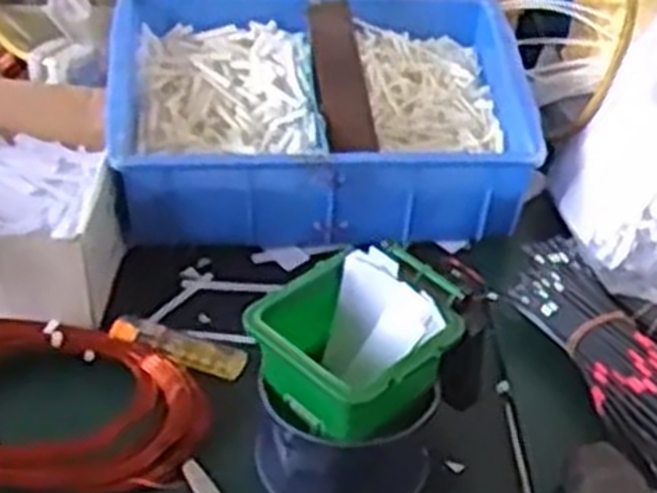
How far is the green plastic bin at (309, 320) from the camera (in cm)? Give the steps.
Opposite edges: (283, 404), (443, 276)
Real span ~ 10.9 cm
Apparent span = sqrt((443 - 283)**2 + (404 - 276)**2) = 205 px
Focal length ~ 1070 px
Distance = focal length * real span / apparent span = 1070 * 10.9 / 205 = 56.9 cm
